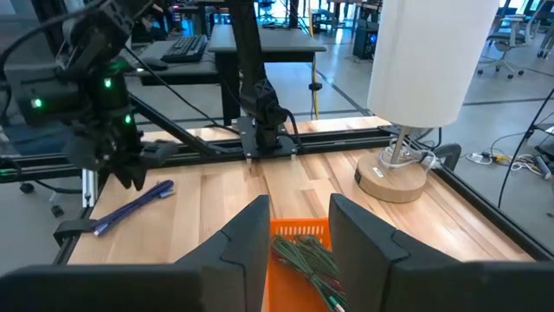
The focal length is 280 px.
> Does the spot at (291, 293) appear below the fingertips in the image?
yes
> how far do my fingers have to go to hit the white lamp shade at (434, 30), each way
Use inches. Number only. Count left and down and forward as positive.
[-8.4, -3.3, 13.1]
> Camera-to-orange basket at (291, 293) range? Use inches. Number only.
15.1
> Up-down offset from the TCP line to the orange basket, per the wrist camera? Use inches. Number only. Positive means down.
10.0
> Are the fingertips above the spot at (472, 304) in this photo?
yes
